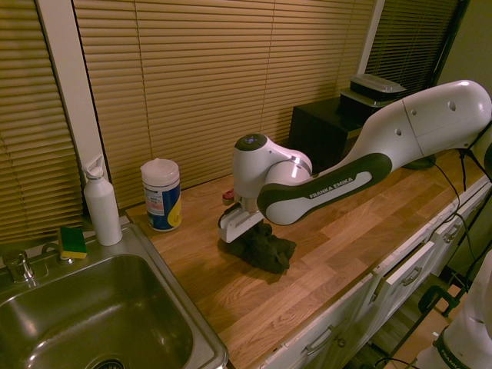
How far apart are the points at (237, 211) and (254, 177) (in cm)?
11.7
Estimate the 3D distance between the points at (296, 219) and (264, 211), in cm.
6.3
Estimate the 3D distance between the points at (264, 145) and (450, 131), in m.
0.319
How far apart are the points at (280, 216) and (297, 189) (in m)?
0.064
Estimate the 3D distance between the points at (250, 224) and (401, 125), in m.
0.422
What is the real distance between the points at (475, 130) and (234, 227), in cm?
50.5
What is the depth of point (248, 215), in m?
0.765
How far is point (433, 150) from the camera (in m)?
0.513
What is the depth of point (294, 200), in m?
0.571
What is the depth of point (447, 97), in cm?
47.7
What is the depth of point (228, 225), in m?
0.723
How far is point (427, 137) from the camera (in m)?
0.495
